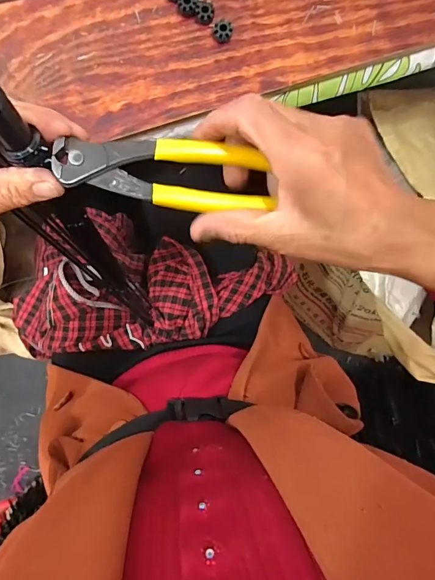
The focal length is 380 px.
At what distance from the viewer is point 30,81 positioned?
35.9cm

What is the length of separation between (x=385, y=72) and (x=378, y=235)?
1.046ft

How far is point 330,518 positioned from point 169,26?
43.0 centimetres

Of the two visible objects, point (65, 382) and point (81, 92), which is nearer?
point (81, 92)

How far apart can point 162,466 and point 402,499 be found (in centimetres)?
14.5

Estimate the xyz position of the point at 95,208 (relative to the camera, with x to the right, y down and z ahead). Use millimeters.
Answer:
(-213, -142, 633)

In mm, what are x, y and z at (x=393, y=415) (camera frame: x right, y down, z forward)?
(410, 292, 937)

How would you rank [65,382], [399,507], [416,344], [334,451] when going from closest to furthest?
[399,507], [334,451], [65,382], [416,344]

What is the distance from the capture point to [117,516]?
192mm

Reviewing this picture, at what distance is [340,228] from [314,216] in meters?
0.015

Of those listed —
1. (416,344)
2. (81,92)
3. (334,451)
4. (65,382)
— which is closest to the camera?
(334,451)

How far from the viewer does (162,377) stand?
0.400 metres

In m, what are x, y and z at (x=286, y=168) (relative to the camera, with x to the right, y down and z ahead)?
(0.036, -0.065, 0.203)

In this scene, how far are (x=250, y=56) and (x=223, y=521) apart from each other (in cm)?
40.4

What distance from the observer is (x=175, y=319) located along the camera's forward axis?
0.511 meters

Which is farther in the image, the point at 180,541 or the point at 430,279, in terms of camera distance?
the point at 430,279

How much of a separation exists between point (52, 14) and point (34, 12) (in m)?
0.019

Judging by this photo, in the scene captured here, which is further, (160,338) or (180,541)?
(160,338)

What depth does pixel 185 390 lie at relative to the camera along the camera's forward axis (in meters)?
0.381

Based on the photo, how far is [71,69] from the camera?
365 mm

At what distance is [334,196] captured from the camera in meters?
0.203

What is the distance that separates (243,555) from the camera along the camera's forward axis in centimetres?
18.2

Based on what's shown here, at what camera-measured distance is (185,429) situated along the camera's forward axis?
1.041ft
